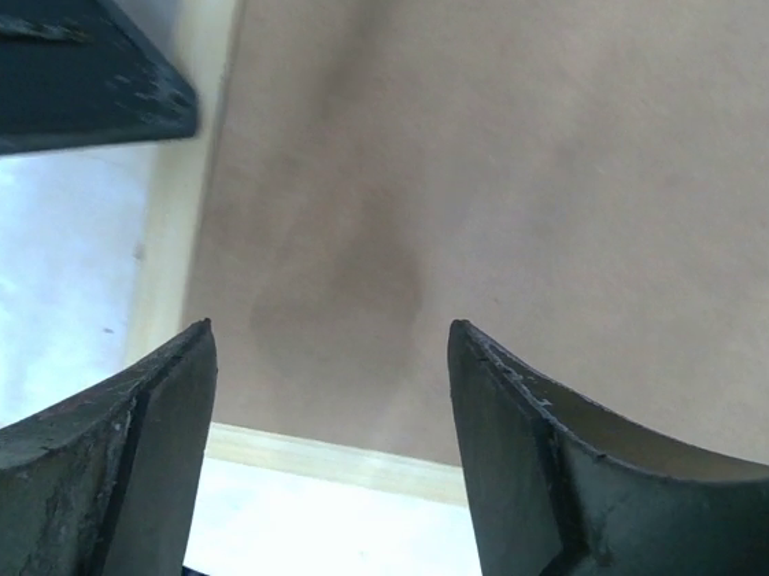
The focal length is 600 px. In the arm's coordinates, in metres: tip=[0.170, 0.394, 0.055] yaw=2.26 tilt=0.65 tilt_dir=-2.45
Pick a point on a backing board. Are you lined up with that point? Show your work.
Backing board: pixel (588, 122)
Going straight down, the gripper lands at: (333, 292)
Offset right in the image ≈ 0.073 m
Offset up in the image ≈ 0.051 m
Image right, in the arm's axes = (cos(yaw), sin(yaw)) = (cos(2.26), sin(2.26)) = (-0.636, 0.772)
Image up, in the arm's axes = (-sin(yaw), cos(yaw)) = (-0.772, -0.636)
Move = offset right × image right + offset up × image up = 0.073 × (-0.636, 0.772) + 0.051 × (-0.772, -0.636) = (-0.086, 0.024) m
Goal = tip + move = (0.170, 0.394) + (-0.086, 0.024) = (0.084, 0.418) m
Distance to move = √((-0.086)² + 0.024²) = 0.089 m
Lined up (within 0.02 m)? 0.089 ≥ 0.02, so no
